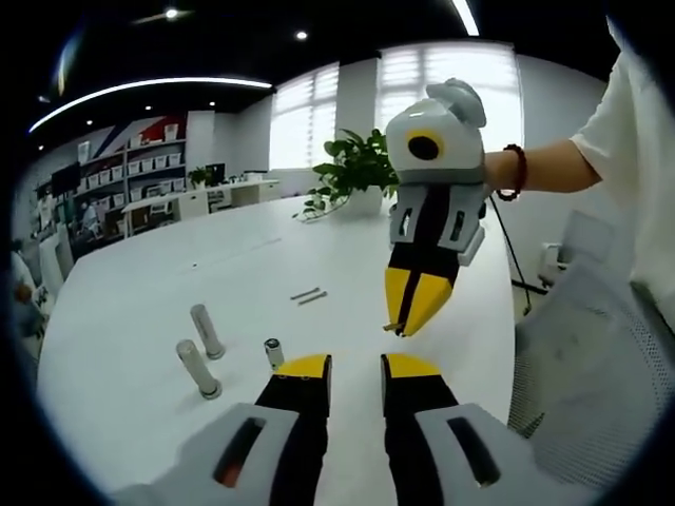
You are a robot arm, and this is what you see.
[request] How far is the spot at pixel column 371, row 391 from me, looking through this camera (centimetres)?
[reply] approximately 19.1 cm
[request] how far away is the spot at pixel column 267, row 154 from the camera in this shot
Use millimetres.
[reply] approximately 4036 mm
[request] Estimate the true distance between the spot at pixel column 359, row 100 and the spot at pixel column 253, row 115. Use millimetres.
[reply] approximately 3039 mm
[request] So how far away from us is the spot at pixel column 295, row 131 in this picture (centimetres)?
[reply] approximately 343.1 cm
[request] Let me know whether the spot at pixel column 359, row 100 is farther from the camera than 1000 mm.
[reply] yep
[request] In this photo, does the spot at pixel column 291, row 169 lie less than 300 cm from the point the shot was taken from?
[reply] nope
